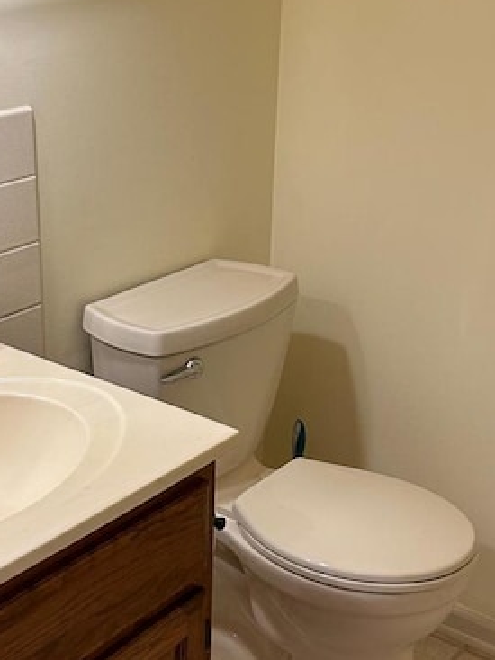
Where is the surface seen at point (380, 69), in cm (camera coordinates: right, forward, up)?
(26, 230, 51)

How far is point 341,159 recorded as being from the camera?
7.87 feet

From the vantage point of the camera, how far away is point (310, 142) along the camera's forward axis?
2434 millimetres

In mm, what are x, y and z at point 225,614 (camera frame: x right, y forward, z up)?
(-42, 2261, -555)

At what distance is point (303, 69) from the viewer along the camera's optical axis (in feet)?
7.87

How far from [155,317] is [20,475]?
52 centimetres

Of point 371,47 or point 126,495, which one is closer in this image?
point 126,495

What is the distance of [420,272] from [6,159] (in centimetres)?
90

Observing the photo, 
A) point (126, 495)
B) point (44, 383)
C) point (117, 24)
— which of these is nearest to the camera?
point (126, 495)

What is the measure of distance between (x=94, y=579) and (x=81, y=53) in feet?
3.11

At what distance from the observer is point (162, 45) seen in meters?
2.11

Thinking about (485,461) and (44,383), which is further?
(485,461)

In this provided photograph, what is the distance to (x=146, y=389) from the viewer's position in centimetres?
201

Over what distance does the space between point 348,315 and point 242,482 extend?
46 cm

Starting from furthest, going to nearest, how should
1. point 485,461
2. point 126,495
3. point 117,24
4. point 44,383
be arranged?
1. point 485,461
2. point 117,24
3. point 44,383
4. point 126,495

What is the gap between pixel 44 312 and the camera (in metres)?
2.02

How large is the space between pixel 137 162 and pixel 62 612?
988 mm

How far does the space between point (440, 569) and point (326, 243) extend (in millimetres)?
800

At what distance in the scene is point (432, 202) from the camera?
231 centimetres

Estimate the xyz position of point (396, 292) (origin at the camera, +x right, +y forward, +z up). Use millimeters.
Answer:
(307, 2407, 77)

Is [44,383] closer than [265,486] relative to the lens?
Yes

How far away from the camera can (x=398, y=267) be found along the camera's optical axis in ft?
7.84

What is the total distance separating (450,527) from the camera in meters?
2.07
